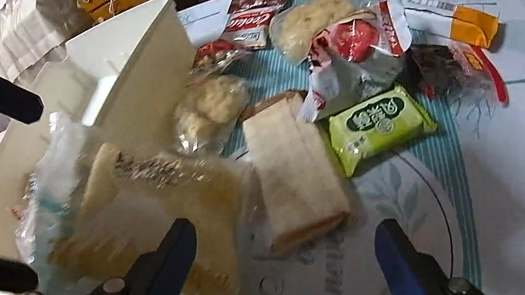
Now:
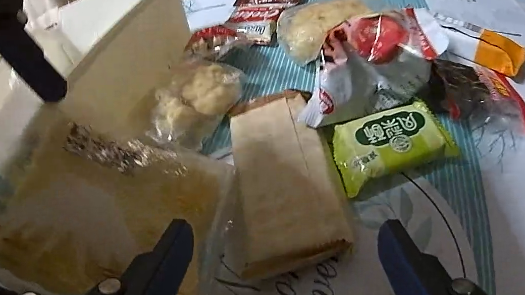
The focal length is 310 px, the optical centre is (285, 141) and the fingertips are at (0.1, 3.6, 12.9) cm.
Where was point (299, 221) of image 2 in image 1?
[308, 201]
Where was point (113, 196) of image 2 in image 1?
[161, 204]
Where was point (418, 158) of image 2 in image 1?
[401, 137]
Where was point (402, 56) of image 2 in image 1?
[375, 55]
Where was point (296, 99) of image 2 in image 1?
[295, 97]
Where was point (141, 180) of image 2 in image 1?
[180, 187]
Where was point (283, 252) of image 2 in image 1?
[299, 228]
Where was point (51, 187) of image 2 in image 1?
[109, 207]
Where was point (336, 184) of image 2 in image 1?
[335, 167]
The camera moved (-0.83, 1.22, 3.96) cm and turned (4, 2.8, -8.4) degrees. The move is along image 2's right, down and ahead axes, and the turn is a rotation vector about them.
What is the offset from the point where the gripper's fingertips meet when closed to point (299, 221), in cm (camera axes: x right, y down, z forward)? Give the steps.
In image 1: (308, 201)
Lens distortion: small
With the camera's turn undone = (308, 201) rotated by (-4, -2.8, 8.4) degrees = (282, 225)
Parallax in x = 282 − 299 = -17 px
Pixels from centre = 282 − 285 = -3 px
Depth = (focal length × move right − pixels from centre × move ahead) ÷ parallax = (310 × (-0.83) − (-3) × 3.96) ÷ (-17) = (-257.3 − (-11.88)) ÷ (-17) = -245.42 ÷ (-17) = 14.4 cm
Right of the camera = (x − centre x) × depth ÷ focal length = (299 − 285) × 14.4 ÷ 310 = 0.7 cm
Down from the camera = (y − centre y) × depth ÷ focal length = (221 − 141) × 14.4 ÷ 310 = 3.7 cm
From the fingertips = (right, down, depth) − fingertips = (0.7, 3.7, 14.4) − (0.1, 3.6, 12.9) = (0.6, 0.1, 1.5) cm
Is that point where the fingertips would close? maybe
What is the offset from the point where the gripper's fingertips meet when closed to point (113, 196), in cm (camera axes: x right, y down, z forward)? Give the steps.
In image 1: (161, 204)
Lens distortion: too large to triangulate
Depth by eye ≈ 12.7 cm
Right of the camera ≈ -8.0 cm
Down from the camera ≈ 2.6 cm
From the fingertips = (right, down, depth) − fingertips = (-8.0, 2.6, 12.7) − (0.1, 3.6, 12.9) = (-8.1, -1.0, -0.2) cm
Is that point where the fingertips would close? no
